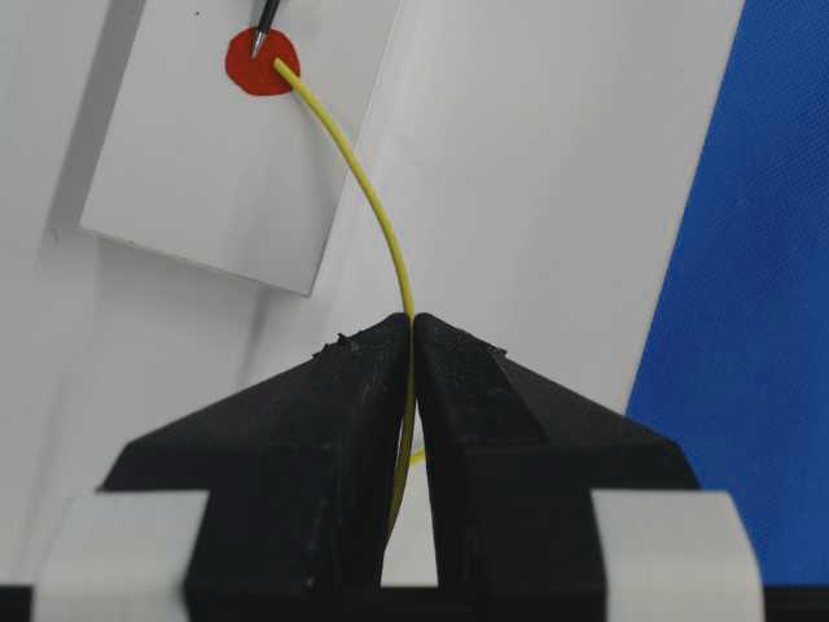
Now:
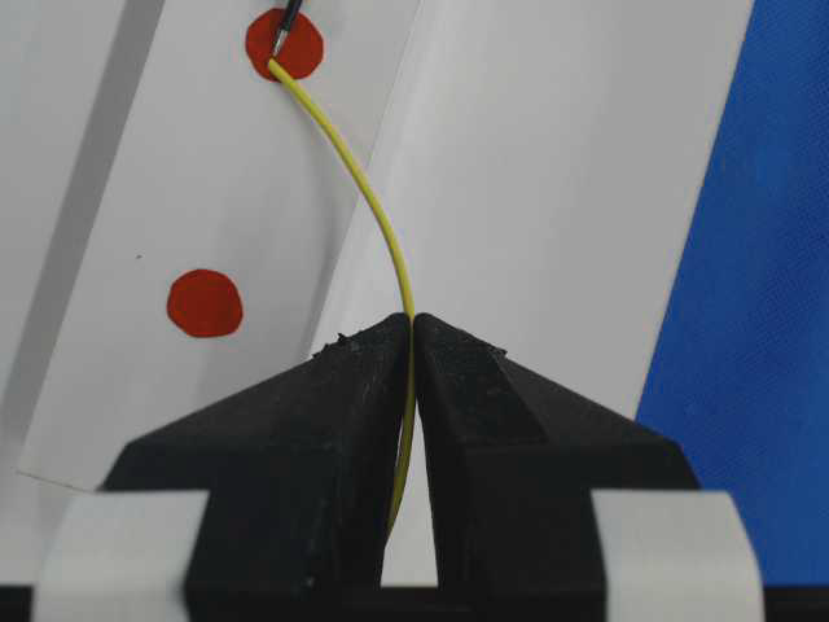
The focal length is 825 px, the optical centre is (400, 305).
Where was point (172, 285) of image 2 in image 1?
[231, 43]
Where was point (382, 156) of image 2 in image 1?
out of view
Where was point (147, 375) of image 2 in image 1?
[206, 133]
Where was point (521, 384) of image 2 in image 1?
on the gripper
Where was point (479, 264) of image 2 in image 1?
[529, 52]
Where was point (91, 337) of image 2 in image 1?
[151, 94]
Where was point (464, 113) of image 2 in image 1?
out of view
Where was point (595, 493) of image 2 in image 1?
on the gripper
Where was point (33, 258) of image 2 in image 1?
[89, 34]
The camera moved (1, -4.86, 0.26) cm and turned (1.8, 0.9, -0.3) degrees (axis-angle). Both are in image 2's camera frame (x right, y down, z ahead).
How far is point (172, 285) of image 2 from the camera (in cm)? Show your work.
In image 1: (231, 43)
Lens distortion: small
Corrected for the turn = (231, 43) rotated by (-1.8, -0.9, 0.3) degrees = (220, 70)
Shift in y = 70 - 285 = -215 px
Pixels from centre = 70 - 305 = -235 px
Depth = (focal length × move down - pixels from centre × move ahead) / shift = (825 × (-4.86) - (-235) × 0.26) / (-215) = (-4009.5 - (-61.1)) / (-215) = -3948.4 / (-215) = 18.4 cm
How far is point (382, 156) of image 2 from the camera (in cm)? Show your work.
In image 1: out of view, so can't triangulate
Estimated depth ≈ 20.8 cm
